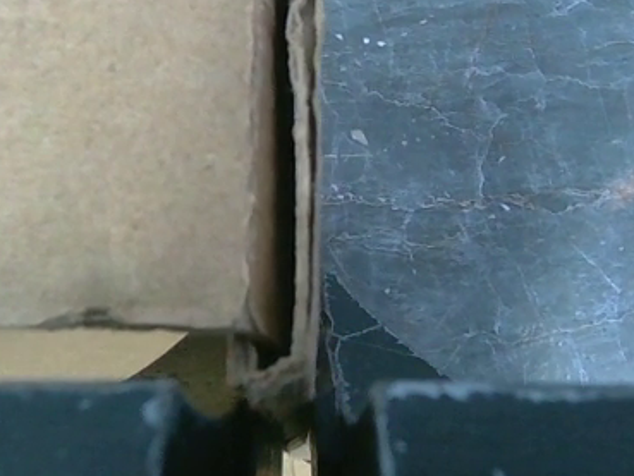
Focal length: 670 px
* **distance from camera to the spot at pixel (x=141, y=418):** 3.4 cm
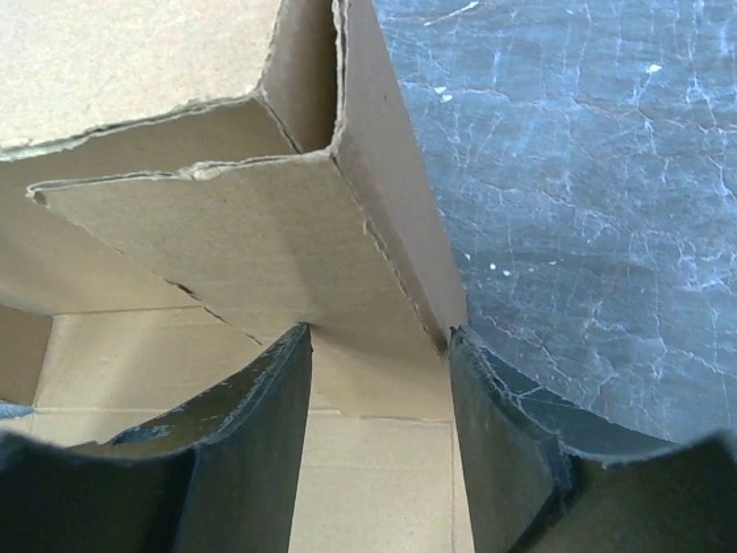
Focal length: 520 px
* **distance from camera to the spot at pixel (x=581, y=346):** 22.9 cm
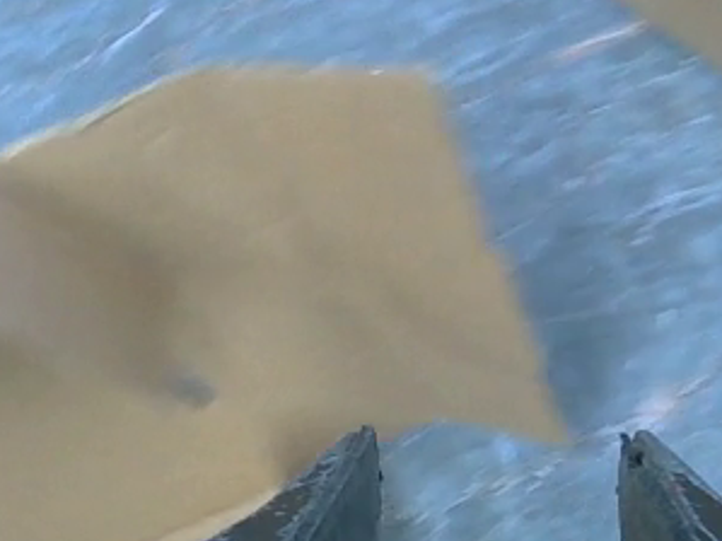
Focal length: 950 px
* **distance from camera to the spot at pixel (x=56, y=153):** 24.2 cm
